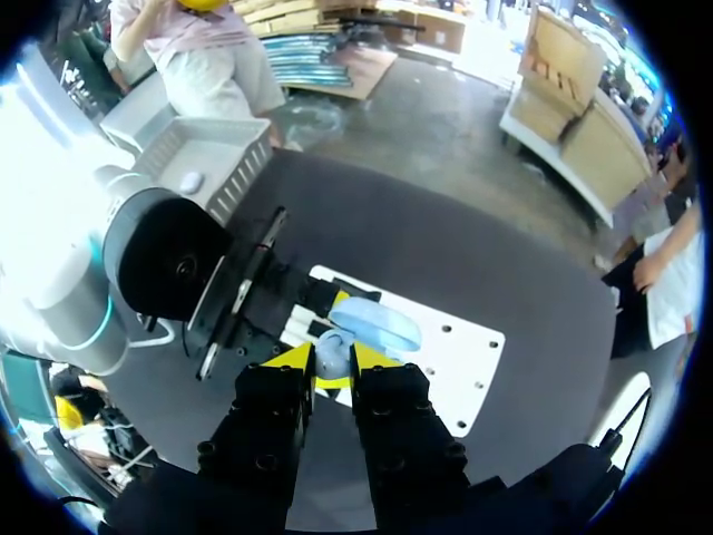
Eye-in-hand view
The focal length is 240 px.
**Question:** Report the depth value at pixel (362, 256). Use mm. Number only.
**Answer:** 328

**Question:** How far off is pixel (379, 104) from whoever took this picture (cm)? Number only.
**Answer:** 145.1

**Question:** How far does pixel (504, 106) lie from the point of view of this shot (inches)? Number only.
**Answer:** 55.1

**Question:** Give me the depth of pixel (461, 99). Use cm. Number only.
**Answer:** 144.4

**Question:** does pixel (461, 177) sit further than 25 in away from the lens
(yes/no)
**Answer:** yes

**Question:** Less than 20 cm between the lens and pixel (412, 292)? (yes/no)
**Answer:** no

